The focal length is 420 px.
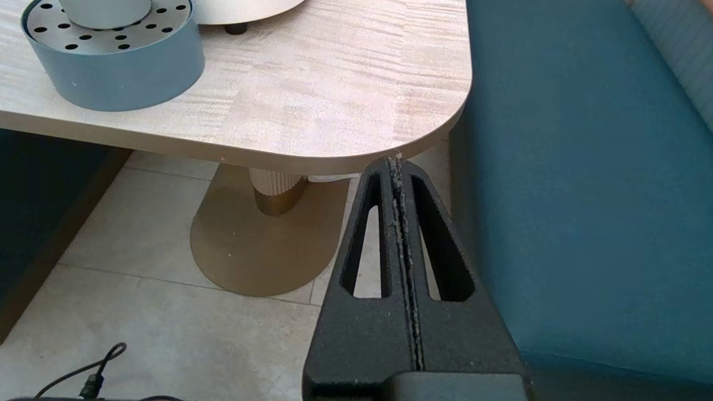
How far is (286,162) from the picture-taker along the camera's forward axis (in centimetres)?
30.2

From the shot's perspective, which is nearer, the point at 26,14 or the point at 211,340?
the point at 26,14

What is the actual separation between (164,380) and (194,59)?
2.503ft

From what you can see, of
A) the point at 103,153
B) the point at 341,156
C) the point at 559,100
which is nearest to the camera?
the point at 341,156

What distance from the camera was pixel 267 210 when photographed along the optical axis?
1.106m

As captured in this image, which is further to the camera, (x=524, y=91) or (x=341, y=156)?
(x=524, y=91)

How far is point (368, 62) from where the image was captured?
0.380 meters

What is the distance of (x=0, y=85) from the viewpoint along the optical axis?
31.3 cm

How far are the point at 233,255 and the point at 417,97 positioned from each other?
803mm

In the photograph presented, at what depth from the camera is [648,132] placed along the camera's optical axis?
0.763 metres

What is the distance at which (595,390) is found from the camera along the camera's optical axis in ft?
1.905

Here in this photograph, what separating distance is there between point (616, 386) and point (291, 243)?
73.0 centimetres

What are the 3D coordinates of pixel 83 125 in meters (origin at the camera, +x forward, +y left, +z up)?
(0.300, 0.200, 0.055)

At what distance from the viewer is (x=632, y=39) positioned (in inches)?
37.65

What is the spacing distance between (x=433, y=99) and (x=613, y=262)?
41.3 centimetres

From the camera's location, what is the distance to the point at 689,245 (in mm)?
619

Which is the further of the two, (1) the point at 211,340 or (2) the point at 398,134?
(1) the point at 211,340

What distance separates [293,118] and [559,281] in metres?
0.435

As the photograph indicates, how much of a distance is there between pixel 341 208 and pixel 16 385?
2.611 ft

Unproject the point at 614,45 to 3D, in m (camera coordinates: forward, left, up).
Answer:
(0.935, -0.576, 0.349)

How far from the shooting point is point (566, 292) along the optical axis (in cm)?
55.6

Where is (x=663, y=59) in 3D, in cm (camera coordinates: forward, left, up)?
(95.1, -69.8, 32.1)

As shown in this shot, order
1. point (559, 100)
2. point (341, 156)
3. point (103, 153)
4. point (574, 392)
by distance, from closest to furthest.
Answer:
point (341, 156) → point (574, 392) → point (559, 100) → point (103, 153)
